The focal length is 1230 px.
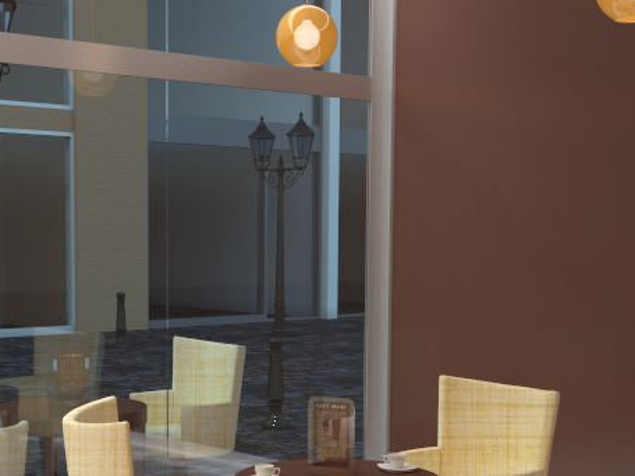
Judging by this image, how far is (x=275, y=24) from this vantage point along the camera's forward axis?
7176 millimetres

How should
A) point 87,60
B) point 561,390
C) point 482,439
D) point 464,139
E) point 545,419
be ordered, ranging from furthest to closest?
1. point 464,139
2. point 561,390
3. point 87,60
4. point 482,439
5. point 545,419

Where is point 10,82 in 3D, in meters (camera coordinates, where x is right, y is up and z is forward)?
(-1.49, 0.75, 6.01)

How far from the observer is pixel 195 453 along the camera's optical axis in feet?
22.3

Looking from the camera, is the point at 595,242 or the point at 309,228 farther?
the point at 309,228

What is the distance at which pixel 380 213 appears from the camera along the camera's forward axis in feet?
25.5

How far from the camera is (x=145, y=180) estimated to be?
21.5 feet

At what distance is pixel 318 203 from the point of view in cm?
742

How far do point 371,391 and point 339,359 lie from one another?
351 millimetres

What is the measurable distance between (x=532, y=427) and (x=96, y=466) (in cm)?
217

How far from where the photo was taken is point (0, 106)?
5.98 meters

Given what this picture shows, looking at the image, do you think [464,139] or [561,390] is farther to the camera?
[464,139]

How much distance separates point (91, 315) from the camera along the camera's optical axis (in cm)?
633

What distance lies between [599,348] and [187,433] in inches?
89.8

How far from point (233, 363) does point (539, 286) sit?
177 cm

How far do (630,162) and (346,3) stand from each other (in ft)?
6.75

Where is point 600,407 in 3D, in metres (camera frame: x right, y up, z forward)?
(1.51, -0.91, 6.60)

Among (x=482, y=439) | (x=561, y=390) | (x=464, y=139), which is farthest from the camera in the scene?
(x=464, y=139)

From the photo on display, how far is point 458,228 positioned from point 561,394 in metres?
1.19

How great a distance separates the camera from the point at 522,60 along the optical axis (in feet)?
23.1

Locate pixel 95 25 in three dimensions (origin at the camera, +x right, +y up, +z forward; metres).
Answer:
(-1.13, 1.07, 6.35)

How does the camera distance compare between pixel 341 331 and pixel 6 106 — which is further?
pixel 341 331

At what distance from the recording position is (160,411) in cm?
664
